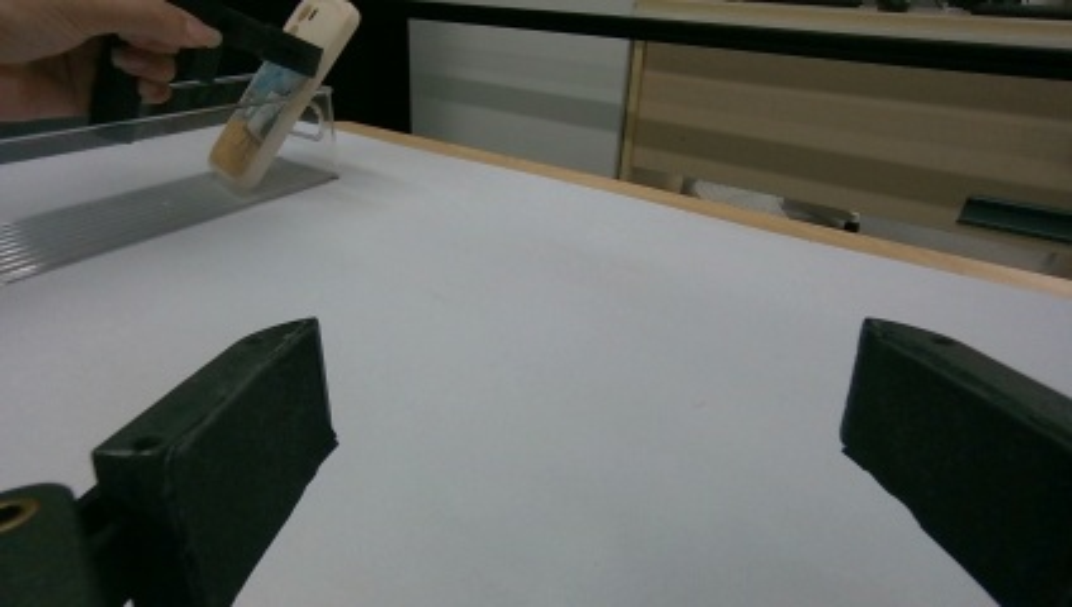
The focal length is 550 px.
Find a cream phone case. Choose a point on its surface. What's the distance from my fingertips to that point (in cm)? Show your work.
Where the fingertips would meet: at (578, 334), depth: about 11.2 cm
Cream phone case: at (233, 150), depth: about 40.3 cm
Ahead = object depth - fingertip depth = 40.3 - 11.2 = 29.1 cm
Right of the fingertips: about -23.1 cm
Down from the fingertips: about -11.9 cm
Distance = sqrt(ahead^2 + right^2 + down^2) = sqrt(29.1^2 + (-23.1)^2 + (-11.9)^2) = 39.0 cm
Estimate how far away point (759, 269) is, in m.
0.35
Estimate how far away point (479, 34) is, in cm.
158.9
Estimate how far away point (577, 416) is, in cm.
23.0
